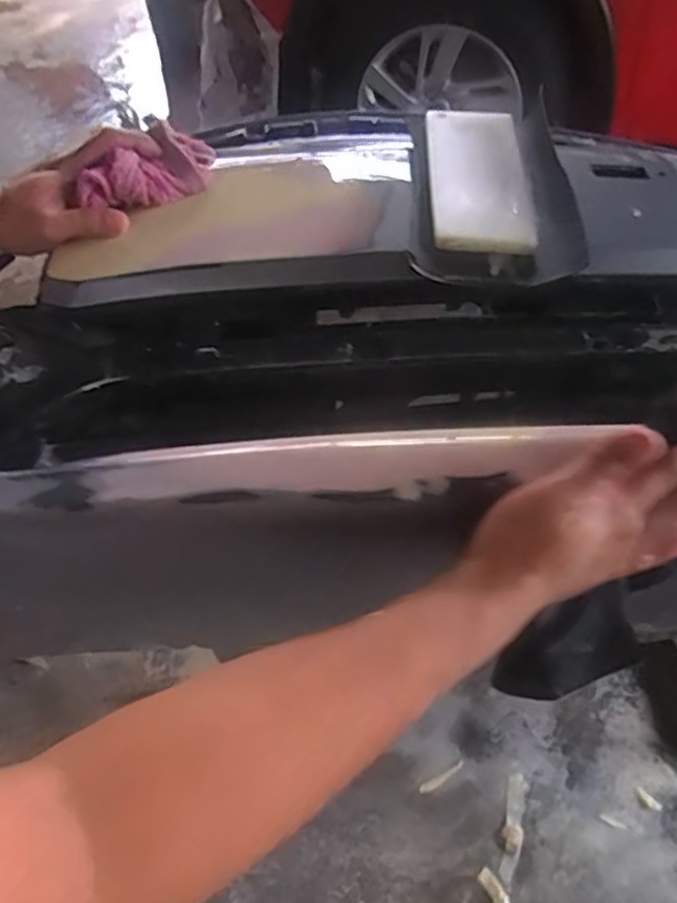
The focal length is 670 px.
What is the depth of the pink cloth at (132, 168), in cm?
55.4
